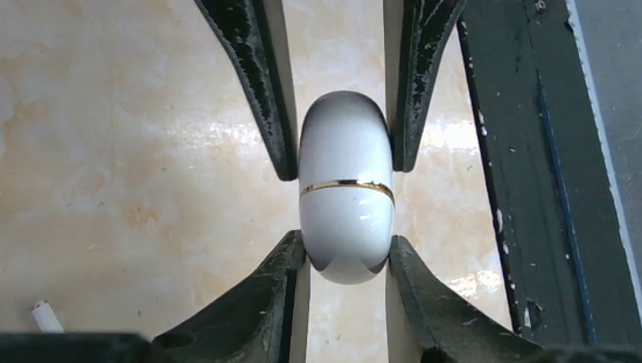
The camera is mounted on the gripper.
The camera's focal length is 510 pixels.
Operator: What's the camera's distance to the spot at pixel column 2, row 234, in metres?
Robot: about 0.199 m
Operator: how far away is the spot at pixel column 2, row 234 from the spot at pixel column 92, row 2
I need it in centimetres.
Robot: about 10.9 cm
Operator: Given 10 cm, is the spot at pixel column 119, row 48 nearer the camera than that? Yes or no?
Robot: no
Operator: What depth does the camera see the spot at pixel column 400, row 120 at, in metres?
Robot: about 0.116 m
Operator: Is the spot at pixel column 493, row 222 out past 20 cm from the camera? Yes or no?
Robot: yes
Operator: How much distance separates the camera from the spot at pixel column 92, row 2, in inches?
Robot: about 9.2 in
